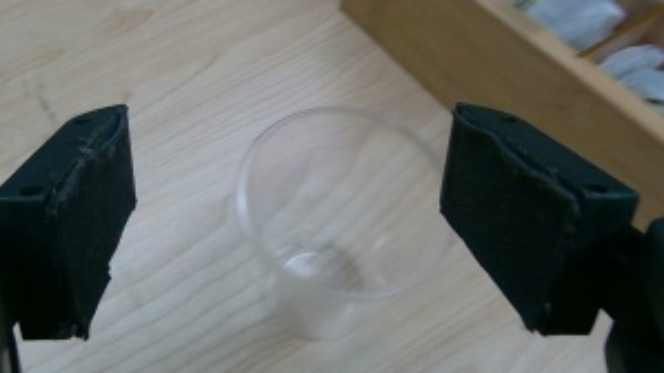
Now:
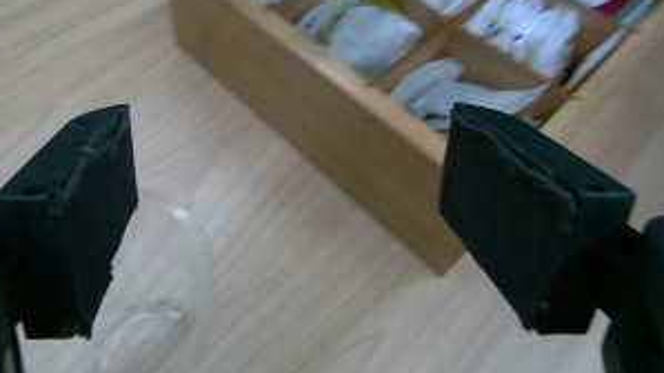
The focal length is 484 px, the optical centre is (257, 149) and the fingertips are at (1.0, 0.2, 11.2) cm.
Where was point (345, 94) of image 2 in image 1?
[555, 63]
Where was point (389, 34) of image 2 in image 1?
[591, 13]
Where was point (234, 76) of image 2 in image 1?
[404, 44]
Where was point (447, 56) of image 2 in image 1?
[651, 43]
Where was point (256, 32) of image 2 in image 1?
out of view
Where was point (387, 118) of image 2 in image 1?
[604, 92]
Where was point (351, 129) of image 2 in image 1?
[547, 101]
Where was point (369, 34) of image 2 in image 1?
[570, 11]
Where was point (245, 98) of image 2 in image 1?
[410, 67]
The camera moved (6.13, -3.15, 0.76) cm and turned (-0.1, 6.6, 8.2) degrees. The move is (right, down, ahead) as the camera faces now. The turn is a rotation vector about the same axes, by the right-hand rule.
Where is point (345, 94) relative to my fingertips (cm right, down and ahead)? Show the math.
Match in image 1: (555, 63)
Lens distortion: small
With the camera's turn undone = (555, 63) rotated by (0.1, -6.6, -8.2) degrees = (469, 32)
Disparity in x = 469 − 345 = 124 px
Pixels from centre = 469 − 257 = 212 px
Depth = (focal length × move right − pixels from centre × move ahead) ÷ disparity = (484 × 6.13 − 212 × 0.76) ÷ 124 = (2966.92 − 161.12) ÷ 124 = 2805.8 ÷ 124 = 22.6 cm
Right of the camera = (x − centre x) × depth ÷ focal length = (345 − 257) × 22.6 ÷ 484 = 4.1 cm
Down from the camera = (y − centre y) × depth ÷ focal length = (94 − 149) × 22.6 ÷ 484 = -2.6 cm
From the fingertips = (right, down, depth) − fingertips = (4.1, -2.6, 22.6) − (1.0, 0.2, 11.2) = (3.1, -2.8, 11.4) cm
If I closed now, would that point be between the fingertips? no
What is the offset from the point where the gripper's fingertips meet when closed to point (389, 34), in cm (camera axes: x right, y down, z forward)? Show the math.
Match in image 1: (591, 13)
Lens distortion: small
With the camera's turn undone = (591, 13) rotated by (0.1, -6.6, -8.2) degrees = (494, -18)
Disparity in x = 494 − 389 = 105 px
Pixels from centre = 494 − 257 = 237 px
Depth = (focal length × move right − pixels from centre × move ahead) ÷ disparity = (484 × 6.13 − 237 × 0.76) ÷ 105 = (2966.92 − 180.12) ÷ 105 = 2786.8 ÷ 105 = 26.5 cm
Right of the camera = (x − centre x) × depth ÷ focal length = (389 − 257) × 26.5 ÷ 484 = 7.2 cm
Down from the camera = (y − centre y) × depth ÷ focal length = (34 − 149) × 26.5 ÷ 484 = -6.3 cm
From the fingertips = (right, down, depth) − fingertips = (7.2, -6.3, 26.5) − (1.0, 0.2, 11.2) = (6.2, -6.5, 15.3) cm
If I closed now, would that point be between the fingertips? no
